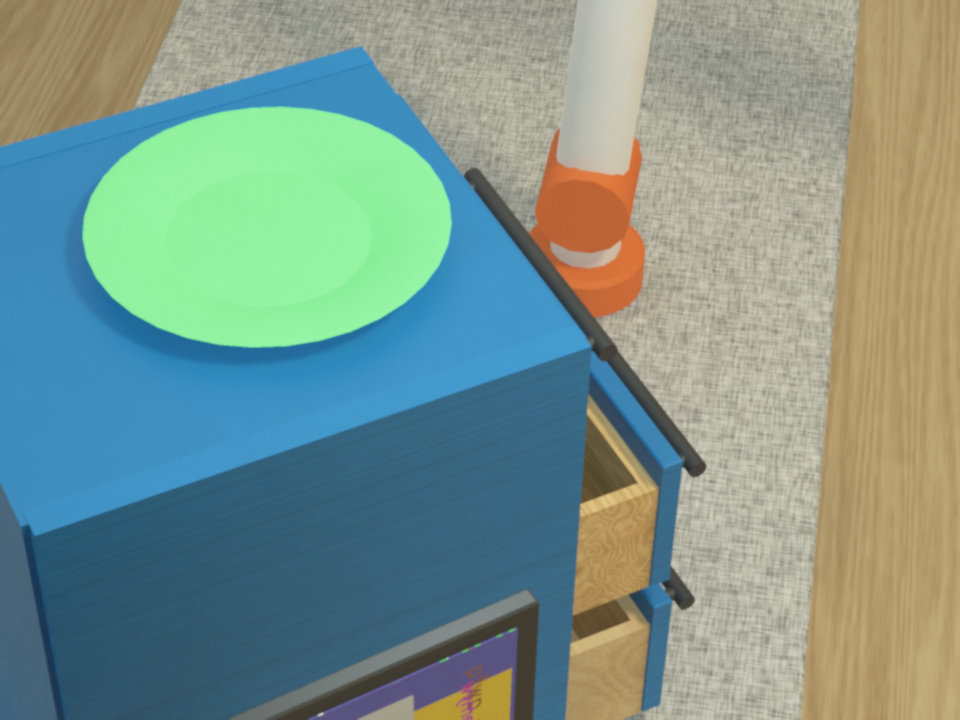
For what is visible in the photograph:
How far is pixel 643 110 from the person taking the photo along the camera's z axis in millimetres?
1765

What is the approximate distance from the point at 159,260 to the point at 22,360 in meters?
0.09

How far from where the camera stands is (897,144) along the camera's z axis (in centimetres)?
303.7

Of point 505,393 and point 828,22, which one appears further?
point 828,22

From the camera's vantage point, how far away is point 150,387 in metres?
1.02

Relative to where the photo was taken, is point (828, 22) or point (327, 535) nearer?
point (327, 535)

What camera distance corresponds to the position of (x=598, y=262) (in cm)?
157.7

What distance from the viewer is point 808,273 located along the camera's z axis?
163.1cm

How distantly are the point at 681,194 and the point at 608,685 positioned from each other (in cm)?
51.3

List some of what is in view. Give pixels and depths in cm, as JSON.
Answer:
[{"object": "plate", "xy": [267, 227], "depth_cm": 109.6}]

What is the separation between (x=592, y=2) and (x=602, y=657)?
42.5 cm

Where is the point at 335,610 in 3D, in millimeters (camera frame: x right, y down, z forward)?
(-70, 121, 1085)

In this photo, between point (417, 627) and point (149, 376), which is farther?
point (417, 627)

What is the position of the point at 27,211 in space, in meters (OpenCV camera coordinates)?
(-0.223, -0.073, 1.108)

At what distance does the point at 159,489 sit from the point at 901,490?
5.657 ft

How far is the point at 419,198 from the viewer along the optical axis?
1.10 meters

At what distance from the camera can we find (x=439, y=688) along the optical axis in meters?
0.80

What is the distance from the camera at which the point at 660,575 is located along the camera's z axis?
4.066 ft
